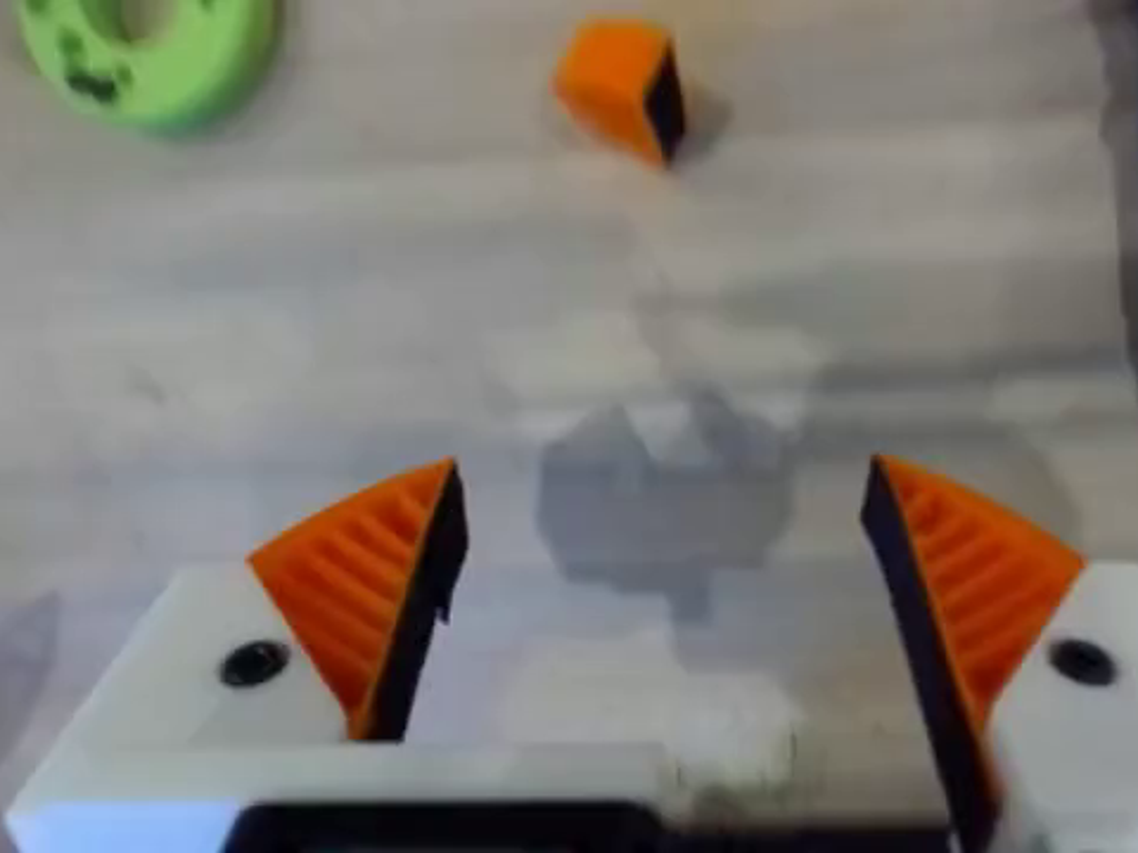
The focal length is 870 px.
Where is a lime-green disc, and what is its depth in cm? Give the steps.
Location: (160, 81)
Edge pixels: (36, 65), (266, 65)
Size in pixels = 266 - 36 = 230 px
Physical size ≈ 8.0 cm
Depth = focal length * physical size / size in pixels = 870 * 8.0 / 230 = 30.3 cm
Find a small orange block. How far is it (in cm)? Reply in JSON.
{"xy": [619, 91], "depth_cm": 22.8}
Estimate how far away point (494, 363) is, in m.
0.324
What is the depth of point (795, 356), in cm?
31.4
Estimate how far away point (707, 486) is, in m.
0.321
